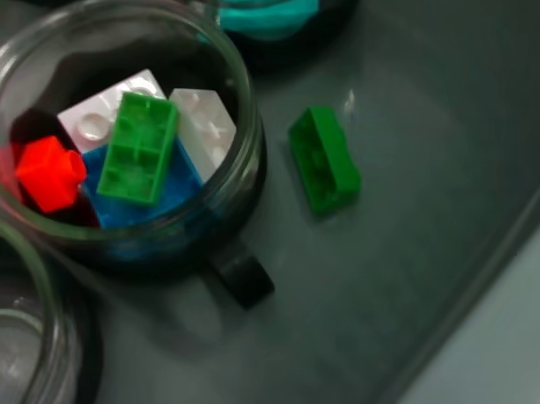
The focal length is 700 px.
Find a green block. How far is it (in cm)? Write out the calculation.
Pixel: (323, 158)
Opposite edges: (307, 109), (340, 208)
Span in pixels = √((340 - 307)² + (208 - 109)²) = 104 px
True span ≈ 3.3 cm
Depth = focal length × true span / span in pixels = 700 × 3.3 / 104 = 22.2 cm
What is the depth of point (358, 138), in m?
0.241
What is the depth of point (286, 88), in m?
0.246
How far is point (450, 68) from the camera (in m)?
0.250
